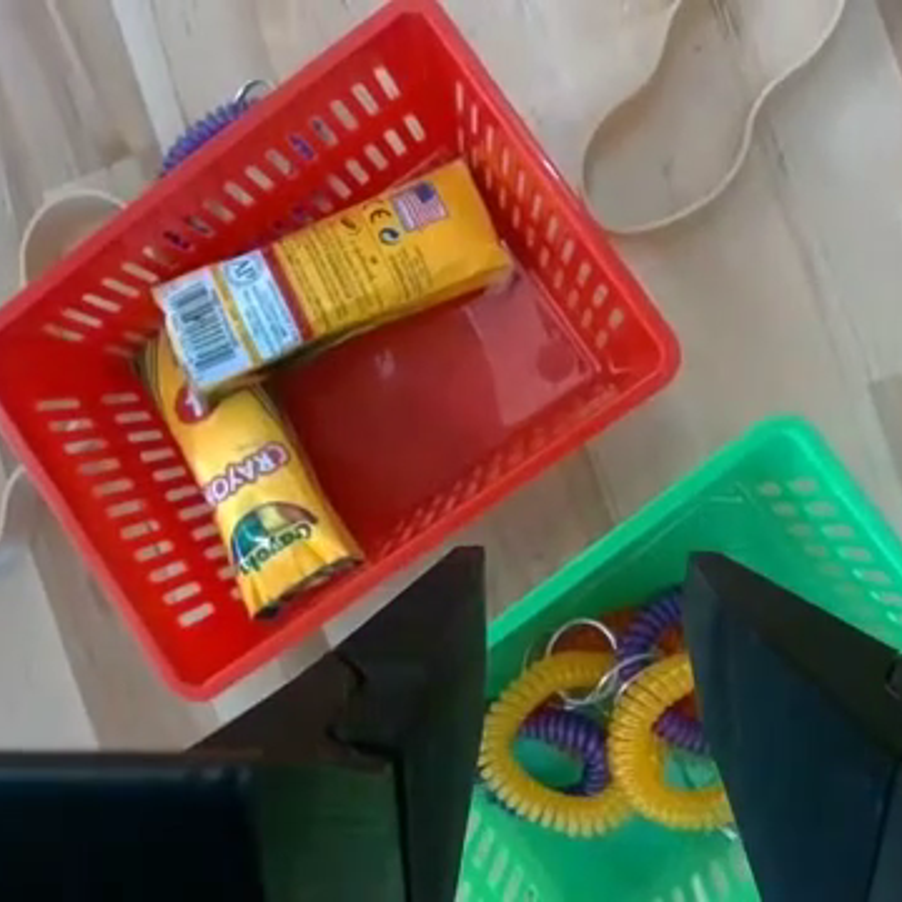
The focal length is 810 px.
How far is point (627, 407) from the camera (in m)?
0.188
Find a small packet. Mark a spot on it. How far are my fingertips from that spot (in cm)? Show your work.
Where the fingertips would meet: at (584, 599), depth ≈ 11.0 cm
Small packet: at (284, 537), depth ≈ 21.5 cm
Forward = object depth - fingertip depth = 21.5 - 11.0 = 10.5 cm
Right of the fingertips ≈ -7.0 cm
Down from the fingertips ≈ 0.2 cm
Total distance = sqrt(forward^2 + right^2 + down^2) = sqrt(10.5^2 + (-7.0)^2 + 0.2^2) = 12.6 cm
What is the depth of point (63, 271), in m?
0.206
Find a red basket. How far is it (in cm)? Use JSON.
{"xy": [439, 409], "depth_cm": 25.0}
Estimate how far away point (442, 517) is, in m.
0.197
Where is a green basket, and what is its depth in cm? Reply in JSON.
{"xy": [767, 504], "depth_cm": 23.4}
